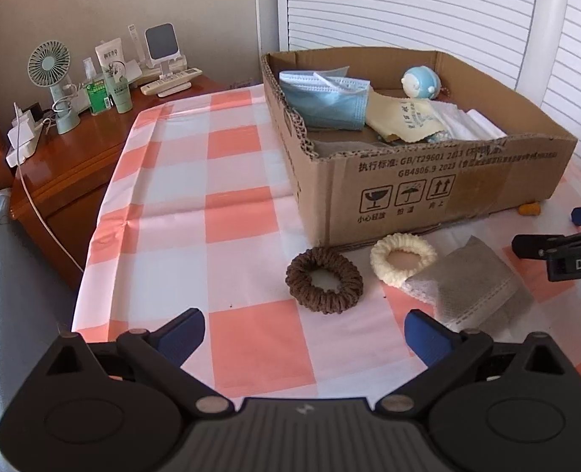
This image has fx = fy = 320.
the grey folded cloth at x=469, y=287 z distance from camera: 0.161 metres.
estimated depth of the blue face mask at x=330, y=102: 0.266 metres.
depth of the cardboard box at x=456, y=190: 0.194 metres.
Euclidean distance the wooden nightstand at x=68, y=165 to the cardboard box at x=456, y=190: 0.559 metres.
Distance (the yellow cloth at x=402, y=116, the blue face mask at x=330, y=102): 0.095 metres.
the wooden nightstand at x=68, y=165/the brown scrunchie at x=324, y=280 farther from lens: The wooden nightstand.
